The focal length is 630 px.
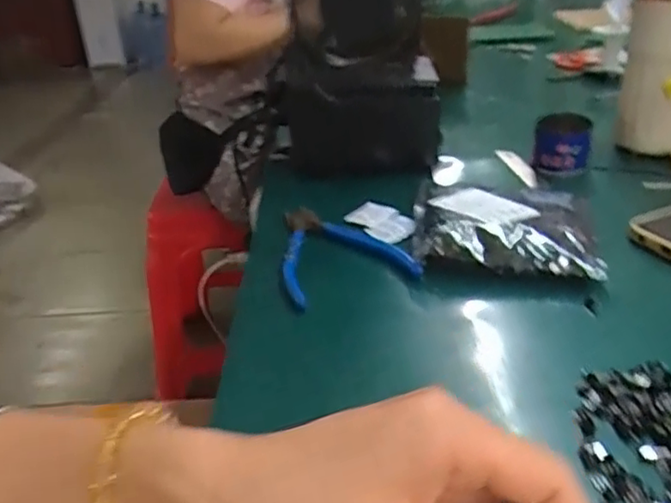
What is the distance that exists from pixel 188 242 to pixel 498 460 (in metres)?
1.179

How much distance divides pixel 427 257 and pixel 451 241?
0.070 feet

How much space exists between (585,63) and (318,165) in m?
0.595

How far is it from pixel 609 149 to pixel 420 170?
9.12 inches

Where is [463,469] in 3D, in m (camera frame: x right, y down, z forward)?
(0.037, 0.063, 0.184)

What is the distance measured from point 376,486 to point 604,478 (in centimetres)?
16.7

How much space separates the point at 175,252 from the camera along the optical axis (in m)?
1.334

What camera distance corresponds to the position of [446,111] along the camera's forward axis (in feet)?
2.800

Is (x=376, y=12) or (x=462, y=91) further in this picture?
(x=462, y=91)

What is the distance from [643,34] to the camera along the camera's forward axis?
1.898 feet

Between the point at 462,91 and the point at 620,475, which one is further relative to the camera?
the point at 462,91

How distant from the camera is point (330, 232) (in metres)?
0.504

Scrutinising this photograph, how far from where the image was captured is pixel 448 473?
7.29 inches

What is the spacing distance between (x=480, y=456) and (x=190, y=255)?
1204mm

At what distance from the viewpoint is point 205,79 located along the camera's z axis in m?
1.111

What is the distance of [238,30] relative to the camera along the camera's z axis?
3.511ft

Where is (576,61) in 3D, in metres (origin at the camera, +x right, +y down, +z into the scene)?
(0.391, -0.309, 1.031)

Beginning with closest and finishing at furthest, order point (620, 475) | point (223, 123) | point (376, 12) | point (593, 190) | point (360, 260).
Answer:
1. point (620, 475)
2. point (360, 260)
3. point (593, 190)
4. point (376, 12)
5. point (223, 123)

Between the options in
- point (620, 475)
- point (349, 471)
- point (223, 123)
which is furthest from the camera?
point (223, 123)

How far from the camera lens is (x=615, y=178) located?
23.06 inches

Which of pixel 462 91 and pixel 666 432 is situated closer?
pixel 666 432

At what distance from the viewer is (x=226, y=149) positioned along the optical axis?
1121 mm

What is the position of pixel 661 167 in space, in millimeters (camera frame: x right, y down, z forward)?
(307, -79, 597)
